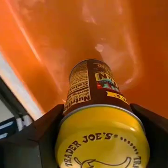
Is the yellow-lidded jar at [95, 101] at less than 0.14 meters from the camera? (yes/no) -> Yes.
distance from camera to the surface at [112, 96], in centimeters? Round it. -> 8 centimeters.
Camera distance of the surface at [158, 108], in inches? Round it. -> 7 inches.
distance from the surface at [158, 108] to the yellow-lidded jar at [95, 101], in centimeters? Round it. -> 13 centimeters.
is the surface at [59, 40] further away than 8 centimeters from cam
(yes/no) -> Yes.
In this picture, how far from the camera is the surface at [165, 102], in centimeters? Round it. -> 17 centimeters.
